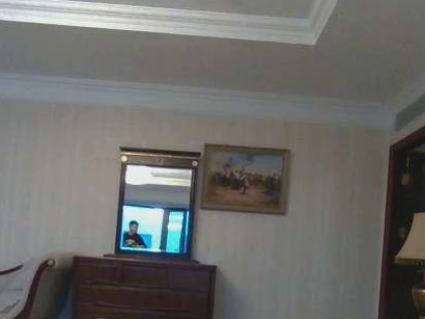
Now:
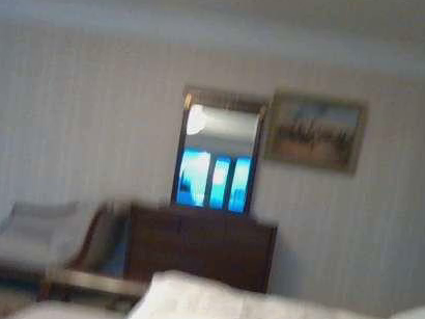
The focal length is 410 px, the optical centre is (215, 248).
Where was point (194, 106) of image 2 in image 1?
[130, 165]
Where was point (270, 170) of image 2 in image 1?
[207, 216]
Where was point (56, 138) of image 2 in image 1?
out of view
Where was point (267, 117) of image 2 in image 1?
[200, 168]
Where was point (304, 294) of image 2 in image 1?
out of view
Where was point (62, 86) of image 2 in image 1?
[3, 153]
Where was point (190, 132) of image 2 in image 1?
[128, 184]
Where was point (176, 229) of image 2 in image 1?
[119, 279]
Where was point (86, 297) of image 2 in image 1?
out of view
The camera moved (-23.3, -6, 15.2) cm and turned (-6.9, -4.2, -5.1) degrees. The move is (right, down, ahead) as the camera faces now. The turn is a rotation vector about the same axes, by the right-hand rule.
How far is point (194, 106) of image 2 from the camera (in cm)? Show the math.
Same point in image 1: (130, 165)
Lens distortion: small
Without the rotation = (130, 165) rotated by (6.9, 4.2, 5.1) degrees = (169, 107)
Shift in x = 169 - 194 = -25 px
Pixels from centre = 169 - 215 = -46 px
Depth = (focal length · move right - pixels from centre · move ahead) / shift = (410 · (-23.3) - (-46) · 15.2) / (-25) = (-9553 - (-699.2)) / (-25) = -8853.8 / (-25) = 354.2 cm
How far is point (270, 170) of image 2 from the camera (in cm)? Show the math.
Same point in image 1: (207, 216)
Lens distortion: small
Without the rotation = (207, 216) rotated by (6.9, 4.2, 5.1) degrees = (242, 166)
Shift in x = 242 - 270 = -28 px
Pixels from centre = 242 - 215 = 27 px
Depth = (focal length · move right - pixels from centre · move ahead) / shift = (410 · (-23.3) - 27 · 15.2) / (-28) = (-9553 - 410.4) / (-28) = -9963.4 / (-28) = 355.8 cm
